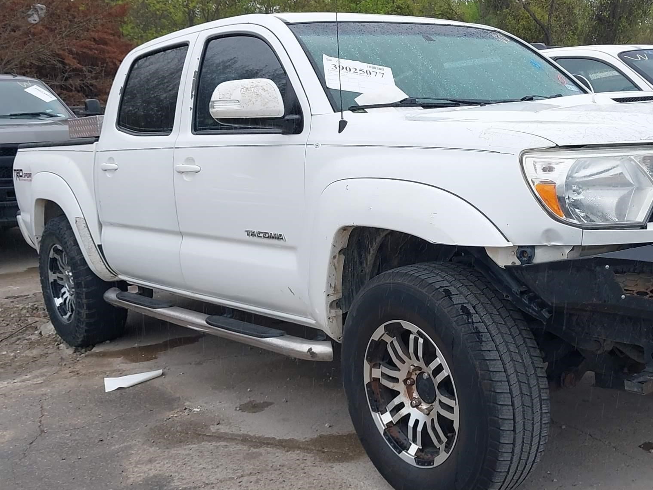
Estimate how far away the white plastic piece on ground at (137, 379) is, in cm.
503.9
